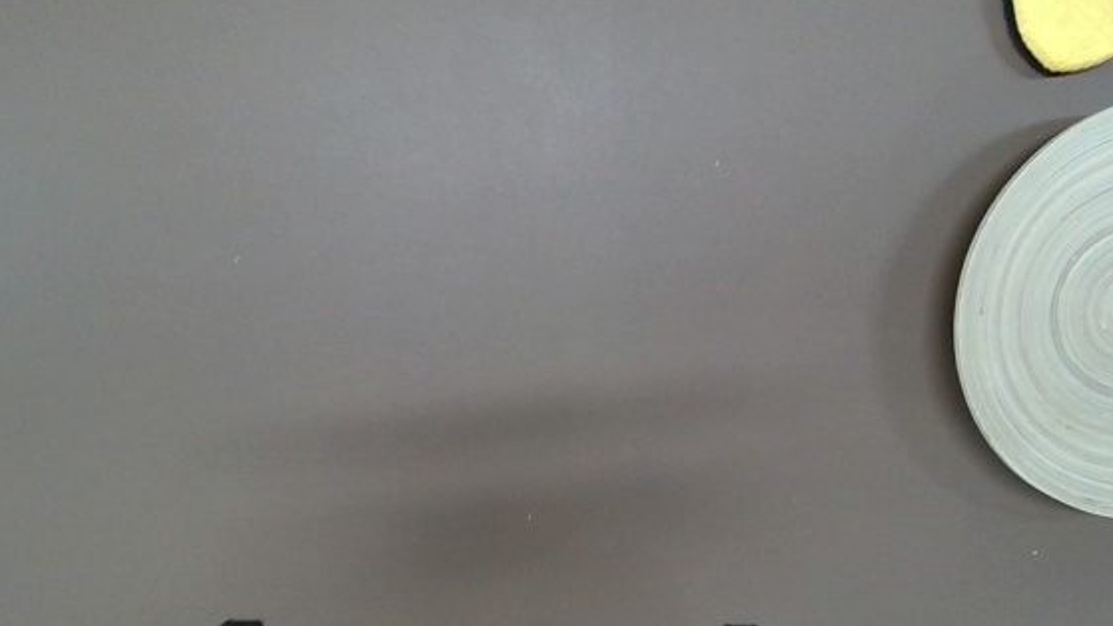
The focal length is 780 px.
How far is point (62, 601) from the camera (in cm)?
57.6
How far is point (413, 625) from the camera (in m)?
0.584
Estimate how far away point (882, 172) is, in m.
0.543
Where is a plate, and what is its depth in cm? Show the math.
Location: (1066, 319)
Edges: (1066, 130), (1066, 501)
Span in the image = 501 - 130 = 371 px
True span ≈ 26.0 cm
Distance = focal length * true span / span in the image = 780 * 26.0 / 371 = 54.7 cm
